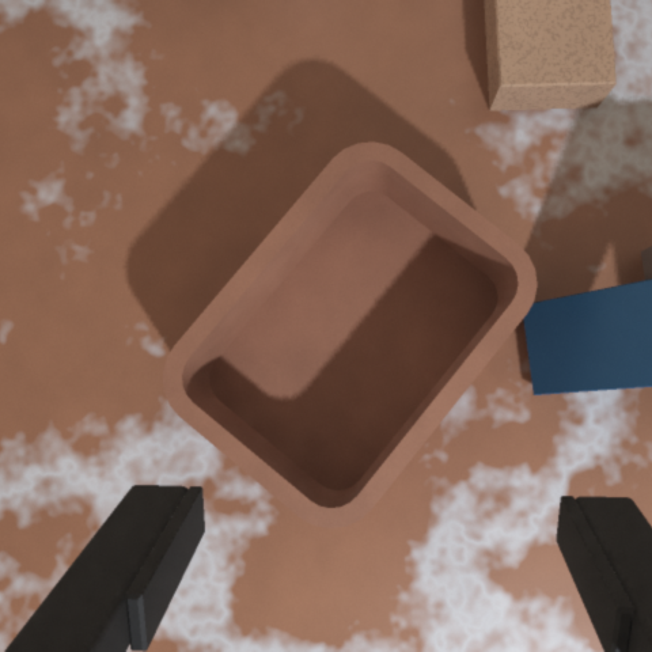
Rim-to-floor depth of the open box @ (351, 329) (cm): 4.1 centimetres
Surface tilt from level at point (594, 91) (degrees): 90 deg
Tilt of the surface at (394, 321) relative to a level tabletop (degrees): 0 deg
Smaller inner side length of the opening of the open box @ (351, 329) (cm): 8.4 centimetres
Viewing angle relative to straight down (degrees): 7 deg
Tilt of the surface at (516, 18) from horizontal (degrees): 0 deg
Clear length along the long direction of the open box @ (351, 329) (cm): 12.1 centimetres
